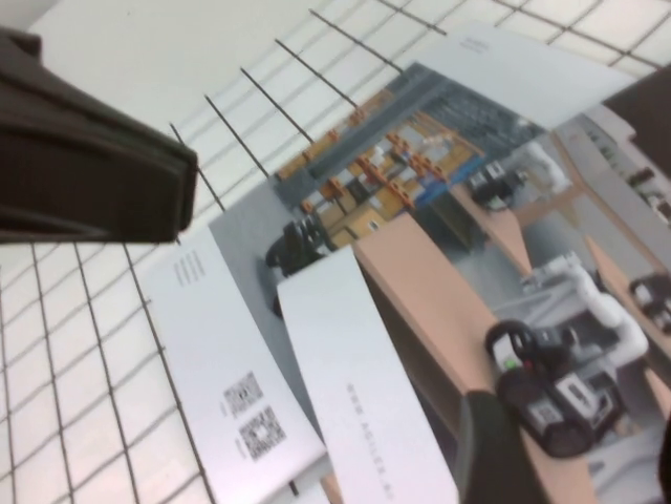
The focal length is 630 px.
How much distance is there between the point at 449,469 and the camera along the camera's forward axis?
9.53 inches

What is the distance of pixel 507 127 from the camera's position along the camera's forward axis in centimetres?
35.0

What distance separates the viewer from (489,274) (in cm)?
28.0

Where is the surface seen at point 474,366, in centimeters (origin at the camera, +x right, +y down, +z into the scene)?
(5.8, 4.1, 25.9)

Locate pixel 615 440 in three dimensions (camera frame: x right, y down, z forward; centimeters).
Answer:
(9.9, 6.1, 22.5)

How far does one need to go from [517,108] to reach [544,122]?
0.077 feet

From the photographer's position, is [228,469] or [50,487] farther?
[50,487]

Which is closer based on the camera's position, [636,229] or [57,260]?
[636,229]

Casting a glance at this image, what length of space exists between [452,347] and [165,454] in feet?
0.574

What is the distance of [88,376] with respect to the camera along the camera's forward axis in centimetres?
41.8

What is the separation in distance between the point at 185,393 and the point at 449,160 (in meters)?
0.195

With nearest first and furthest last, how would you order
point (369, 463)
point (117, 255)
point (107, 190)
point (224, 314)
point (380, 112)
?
1. point (107, 190)
2. point (369, 463)
3. point (224, 314)
4. point (380, 112)
5. point (117, 255)

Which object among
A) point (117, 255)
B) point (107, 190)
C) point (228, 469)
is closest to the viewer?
point (107, 190)

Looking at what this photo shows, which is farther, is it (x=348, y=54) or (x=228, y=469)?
(x=348, y=54)

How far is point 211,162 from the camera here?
0.502 meters

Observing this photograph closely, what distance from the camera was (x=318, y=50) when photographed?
523mm

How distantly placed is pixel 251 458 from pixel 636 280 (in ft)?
0.613

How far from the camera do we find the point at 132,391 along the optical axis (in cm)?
38.8

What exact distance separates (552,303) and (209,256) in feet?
0.766

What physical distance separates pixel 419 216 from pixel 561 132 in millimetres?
81

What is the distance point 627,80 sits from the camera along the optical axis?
1.082 ft

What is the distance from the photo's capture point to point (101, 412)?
15.42 inches

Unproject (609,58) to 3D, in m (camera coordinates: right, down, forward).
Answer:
(0.155, -0.116, 0.358)
